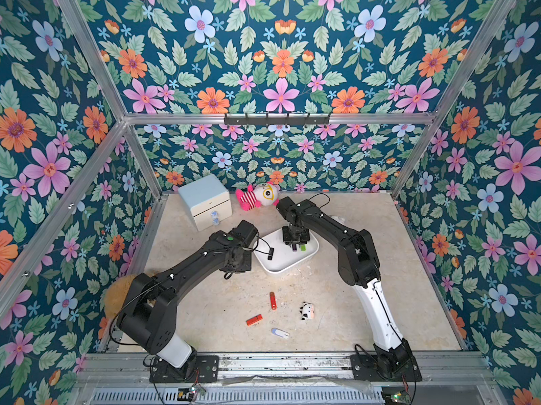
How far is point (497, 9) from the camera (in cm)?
69.1
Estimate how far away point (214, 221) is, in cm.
107.4
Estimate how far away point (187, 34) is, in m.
0.76
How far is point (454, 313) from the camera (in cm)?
89.1
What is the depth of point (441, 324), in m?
0.84
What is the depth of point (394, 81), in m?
0.86
